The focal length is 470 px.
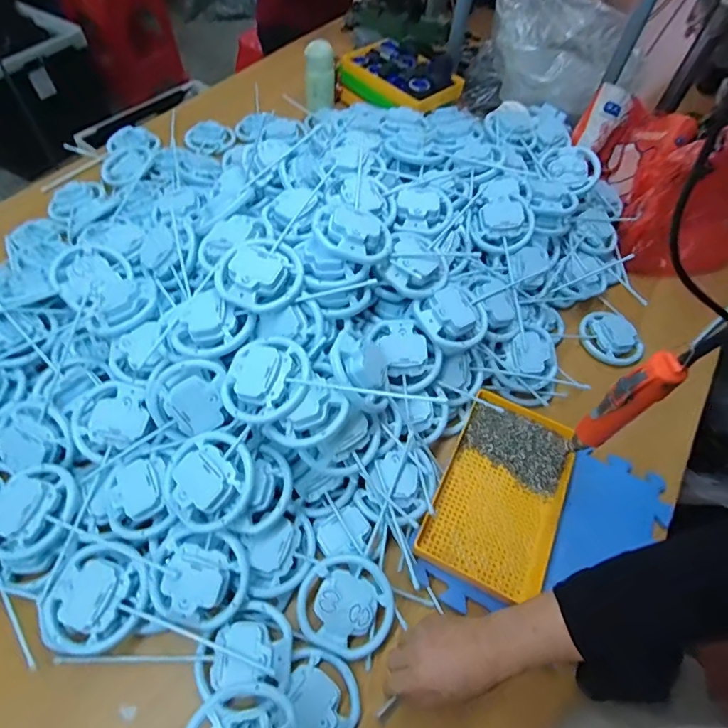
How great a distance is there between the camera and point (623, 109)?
93.7 centimetres

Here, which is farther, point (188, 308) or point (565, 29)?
point (565, 29)

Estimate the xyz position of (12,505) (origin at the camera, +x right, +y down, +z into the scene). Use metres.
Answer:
(-0.395, 0.159, 0.523)

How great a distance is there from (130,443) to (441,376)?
0.41 m

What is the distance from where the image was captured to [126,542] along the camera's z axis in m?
0.51

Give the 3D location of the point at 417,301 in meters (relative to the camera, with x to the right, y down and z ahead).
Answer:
(0.073, -0.085, 0.629)

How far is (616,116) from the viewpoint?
36.86 inches

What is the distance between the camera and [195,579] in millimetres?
480

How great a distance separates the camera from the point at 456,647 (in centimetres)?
43.4

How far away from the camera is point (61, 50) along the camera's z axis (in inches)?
82.77

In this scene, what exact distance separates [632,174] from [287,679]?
105.8cm

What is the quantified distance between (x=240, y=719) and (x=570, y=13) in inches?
54.09

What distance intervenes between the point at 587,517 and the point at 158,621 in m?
0.53

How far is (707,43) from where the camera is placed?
1013 millimetres

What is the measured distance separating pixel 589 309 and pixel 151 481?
75.4cm

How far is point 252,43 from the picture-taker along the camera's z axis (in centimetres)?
180.8

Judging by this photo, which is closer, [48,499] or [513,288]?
[48,499]

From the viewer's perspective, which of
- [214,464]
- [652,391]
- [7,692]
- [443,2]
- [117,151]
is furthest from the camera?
[443,2]

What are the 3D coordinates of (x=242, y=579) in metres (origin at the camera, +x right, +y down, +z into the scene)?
(-0.129, 0.230, 0.496)

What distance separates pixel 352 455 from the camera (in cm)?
54.4

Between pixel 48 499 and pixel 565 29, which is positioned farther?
pixel 565 29

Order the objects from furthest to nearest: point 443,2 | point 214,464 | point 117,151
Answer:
point 443,2 → point 117,151 → point 214,464

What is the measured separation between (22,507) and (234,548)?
24.9 cm
